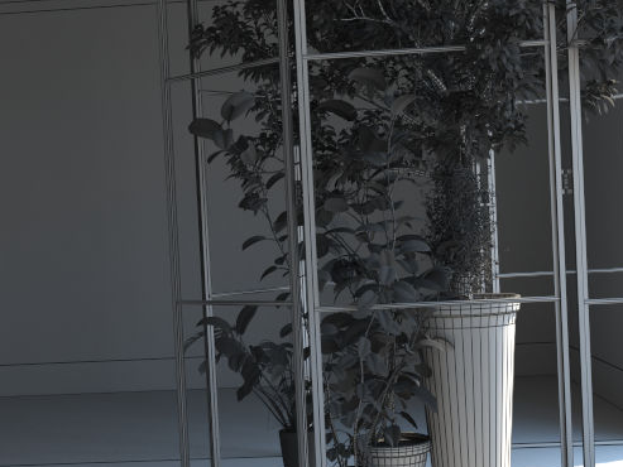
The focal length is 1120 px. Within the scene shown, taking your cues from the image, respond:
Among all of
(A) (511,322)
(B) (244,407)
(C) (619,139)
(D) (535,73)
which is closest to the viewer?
(D) (535,73)

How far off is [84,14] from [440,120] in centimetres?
649

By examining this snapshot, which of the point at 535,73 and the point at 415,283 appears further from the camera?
the point at 415,283

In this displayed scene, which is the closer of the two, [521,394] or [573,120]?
[573,120]

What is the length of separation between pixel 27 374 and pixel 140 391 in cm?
115

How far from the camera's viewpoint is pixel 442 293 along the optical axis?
19.3 feet

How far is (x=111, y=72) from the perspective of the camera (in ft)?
35.6

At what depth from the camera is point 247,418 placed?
899 centimetres

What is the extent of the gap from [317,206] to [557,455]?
250cm

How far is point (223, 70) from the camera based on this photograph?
207 inches

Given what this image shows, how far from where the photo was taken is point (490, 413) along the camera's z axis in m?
5.75

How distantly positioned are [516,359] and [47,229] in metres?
4.71

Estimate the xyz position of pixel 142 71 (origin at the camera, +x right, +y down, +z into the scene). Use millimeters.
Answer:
(-1645, -1576, 10849)

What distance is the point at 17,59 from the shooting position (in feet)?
35.6

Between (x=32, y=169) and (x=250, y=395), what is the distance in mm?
3103

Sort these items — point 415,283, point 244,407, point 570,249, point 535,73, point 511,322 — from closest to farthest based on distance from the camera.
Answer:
point 535,73, point 415,283, point 511,322, point 244,407, point 570,249

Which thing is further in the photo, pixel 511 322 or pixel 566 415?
pixel 511 322

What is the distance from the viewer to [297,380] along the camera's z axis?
5018 millimetres

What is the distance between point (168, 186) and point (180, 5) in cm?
570

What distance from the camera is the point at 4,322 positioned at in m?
10.9

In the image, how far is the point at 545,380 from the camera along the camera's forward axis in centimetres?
1048

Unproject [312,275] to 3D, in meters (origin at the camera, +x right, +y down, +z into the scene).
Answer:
(0.00, 0.19, 5.00)

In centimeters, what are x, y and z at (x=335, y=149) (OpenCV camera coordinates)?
(13, -45, 602)
